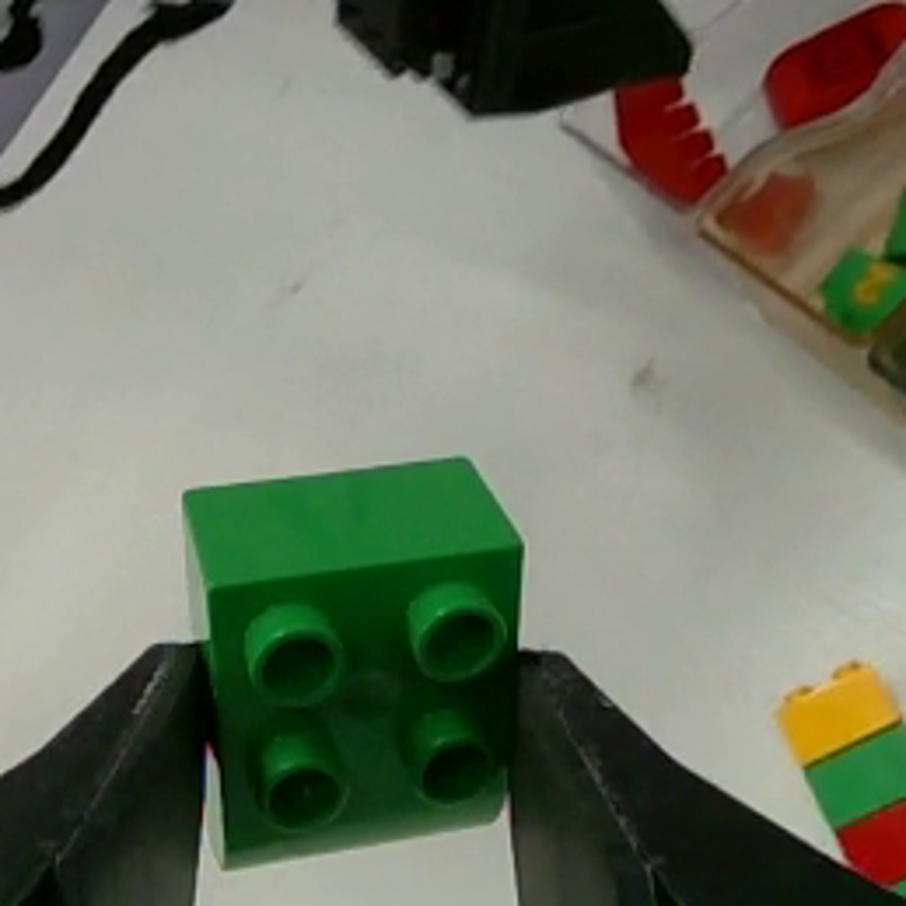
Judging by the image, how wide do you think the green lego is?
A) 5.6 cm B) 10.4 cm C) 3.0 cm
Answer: C) 3.0 cm
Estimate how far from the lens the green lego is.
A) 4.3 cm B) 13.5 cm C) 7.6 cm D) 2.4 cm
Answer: B) 13.5 cm
